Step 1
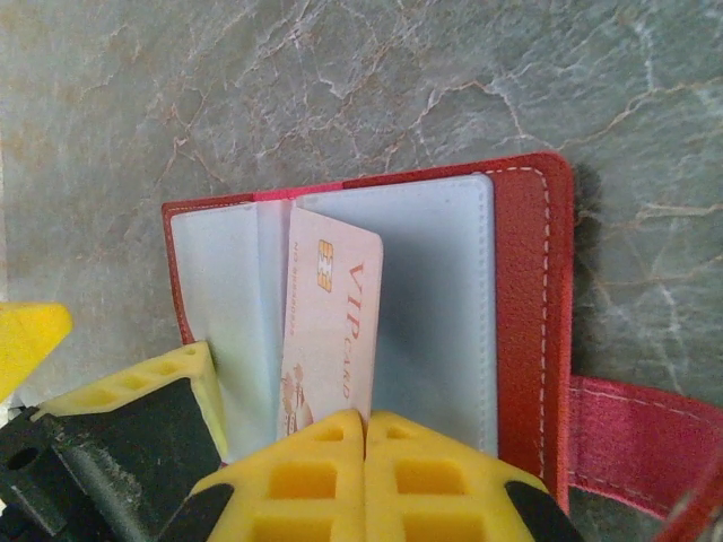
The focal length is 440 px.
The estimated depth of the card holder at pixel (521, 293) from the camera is 81 mm.
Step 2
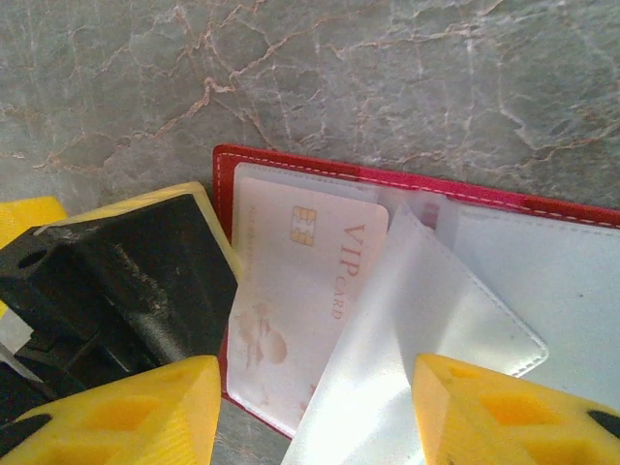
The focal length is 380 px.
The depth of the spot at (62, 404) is 68 mm.
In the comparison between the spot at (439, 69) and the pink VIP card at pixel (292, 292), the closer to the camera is the spot at (439, 69).
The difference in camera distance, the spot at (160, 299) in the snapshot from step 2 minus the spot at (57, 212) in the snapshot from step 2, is -93 mm.
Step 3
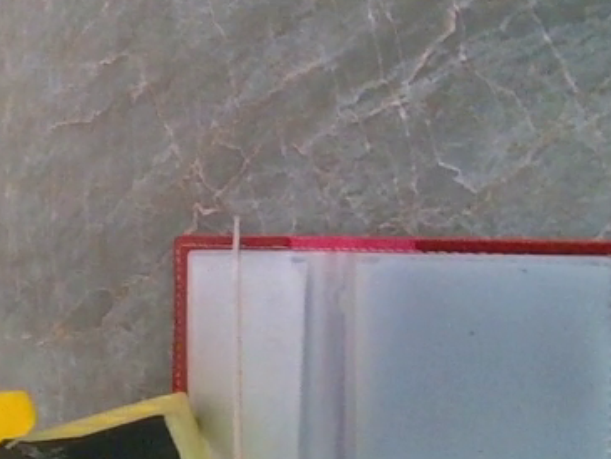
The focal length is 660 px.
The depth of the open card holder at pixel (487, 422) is 133 mm.
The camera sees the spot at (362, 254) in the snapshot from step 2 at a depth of 110 mm.
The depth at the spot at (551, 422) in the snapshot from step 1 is 80 mm.
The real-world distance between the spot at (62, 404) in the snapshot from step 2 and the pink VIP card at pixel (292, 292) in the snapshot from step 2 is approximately 72 mm.
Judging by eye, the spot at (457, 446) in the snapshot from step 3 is 137 mm from the camera.
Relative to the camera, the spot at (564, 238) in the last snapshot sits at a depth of 131 mm.
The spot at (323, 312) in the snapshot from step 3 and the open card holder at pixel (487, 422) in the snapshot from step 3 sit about 49 mm from each other.
